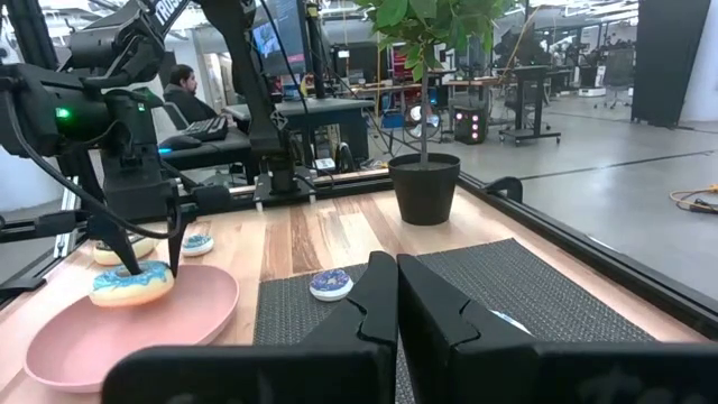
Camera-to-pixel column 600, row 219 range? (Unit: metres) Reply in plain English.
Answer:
It's 2.40 m away.
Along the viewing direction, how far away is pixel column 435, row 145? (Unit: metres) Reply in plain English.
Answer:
It's 4.38 m away.
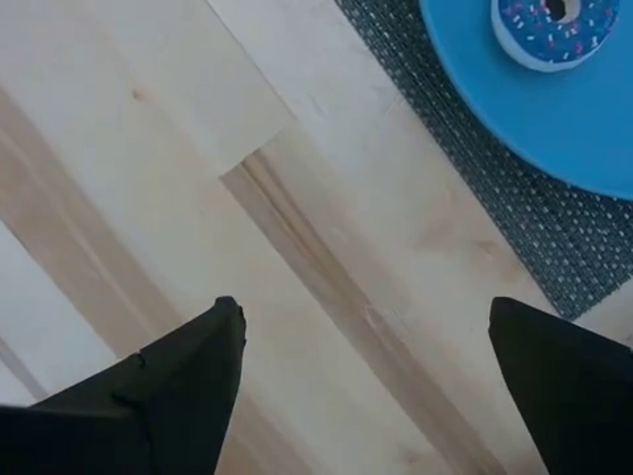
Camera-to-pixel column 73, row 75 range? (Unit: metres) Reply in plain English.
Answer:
It's 0.19 m away.
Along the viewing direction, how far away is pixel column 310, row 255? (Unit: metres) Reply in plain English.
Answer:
It's 0.19 m away.
